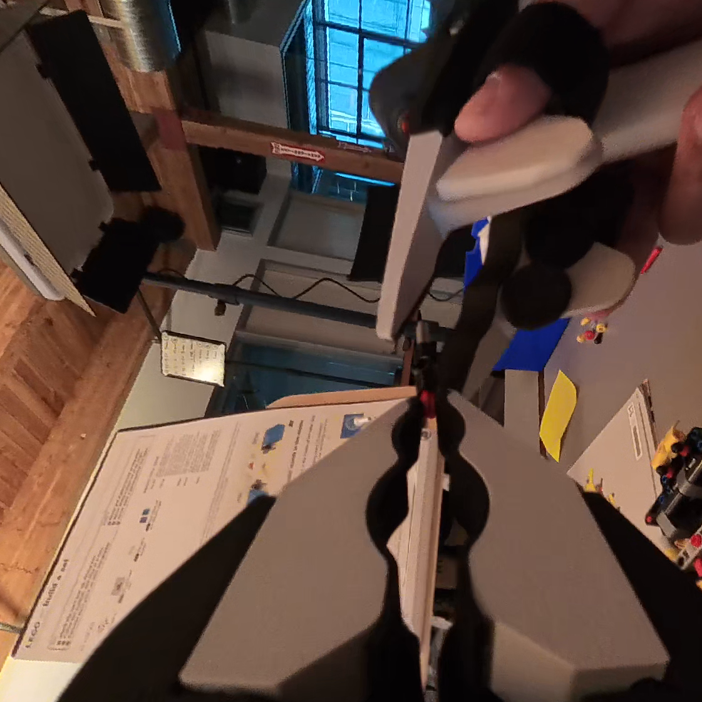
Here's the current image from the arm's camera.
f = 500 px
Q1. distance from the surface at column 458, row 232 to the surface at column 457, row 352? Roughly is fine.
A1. Around 130cm.

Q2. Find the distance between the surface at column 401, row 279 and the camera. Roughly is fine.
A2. Around 15cm.

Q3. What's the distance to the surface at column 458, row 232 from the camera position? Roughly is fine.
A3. Around 142cm.

